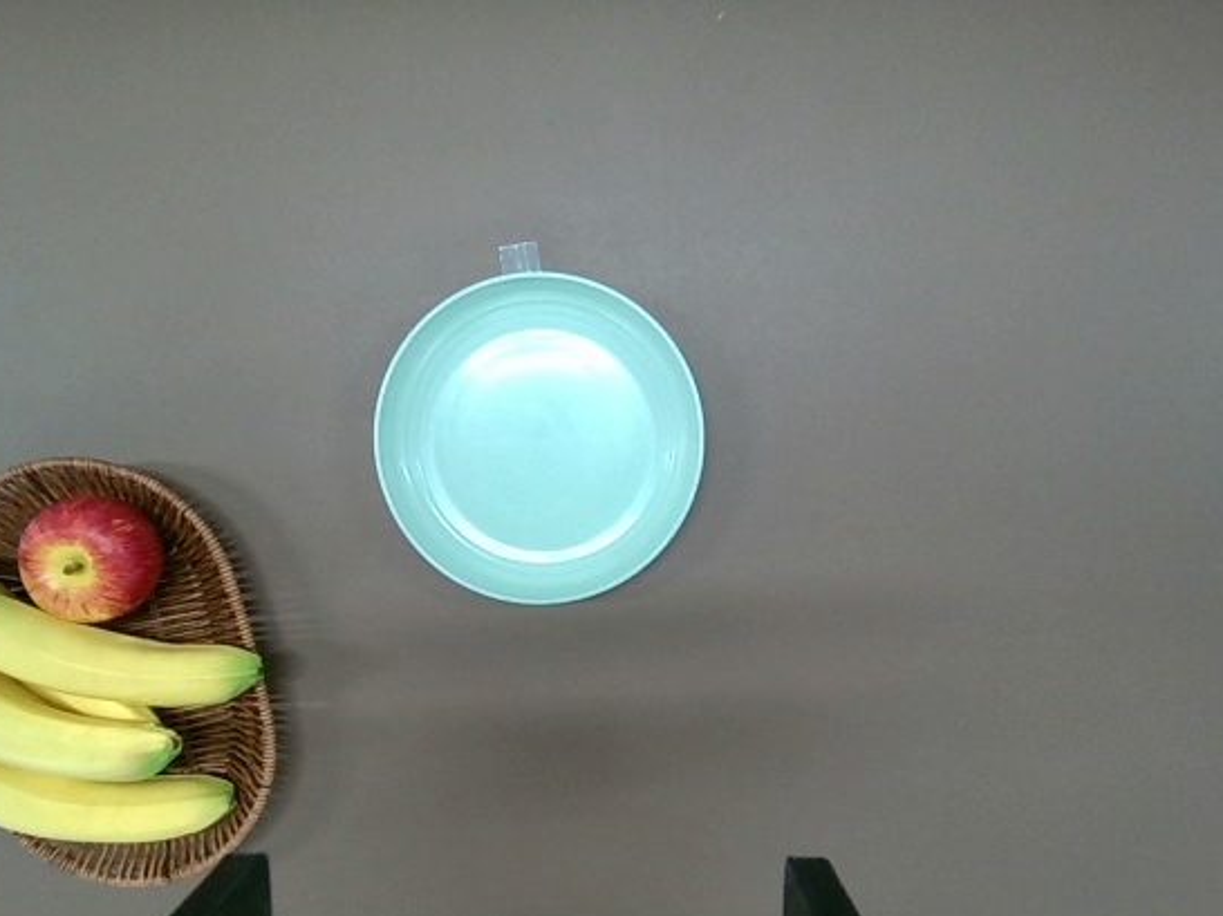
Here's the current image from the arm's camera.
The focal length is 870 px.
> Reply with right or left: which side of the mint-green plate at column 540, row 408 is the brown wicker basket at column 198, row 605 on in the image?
Left.
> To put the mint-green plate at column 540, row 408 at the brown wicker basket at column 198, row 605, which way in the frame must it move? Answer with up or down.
Down.
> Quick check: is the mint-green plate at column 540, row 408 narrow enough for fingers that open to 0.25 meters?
Yes.
